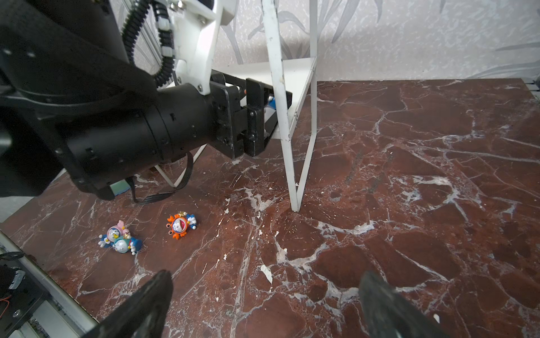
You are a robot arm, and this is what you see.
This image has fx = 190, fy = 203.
To center on the teal figurine at 124,244, the arm must translate left.
The left-right offset of the orange figurine at 180,224 with respect to the end effector is 0.15 m to the left.
The teal figurine at 124,244 sits 0.34 m from the camera.
Moving straight along its axis, the tool tip reaches the level of the orange figurine at 180,224 after 0.21 m.
